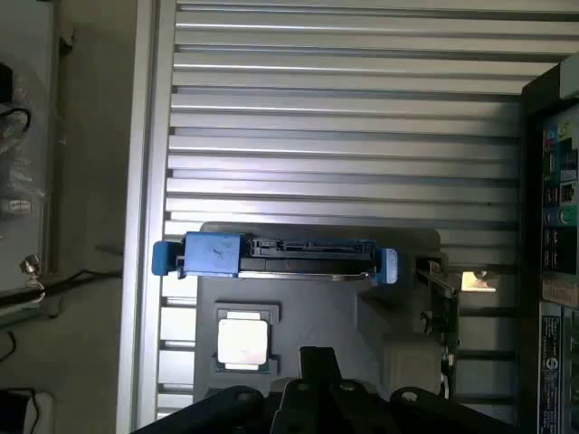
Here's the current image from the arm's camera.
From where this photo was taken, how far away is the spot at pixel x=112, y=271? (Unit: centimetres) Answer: Close to 121.0 centimetres.
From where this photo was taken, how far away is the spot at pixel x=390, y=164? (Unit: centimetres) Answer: Close to 33.1 centimetres.
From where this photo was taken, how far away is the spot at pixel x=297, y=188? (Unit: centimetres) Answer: Close to 33.2 centimetres.
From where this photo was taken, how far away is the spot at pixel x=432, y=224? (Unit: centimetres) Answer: Close to 32.8 centimetres.
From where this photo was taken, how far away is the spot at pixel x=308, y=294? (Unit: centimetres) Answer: Close to 31.8 centimetres.
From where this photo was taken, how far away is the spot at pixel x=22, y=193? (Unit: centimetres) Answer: Close to 106.9 centimetres.
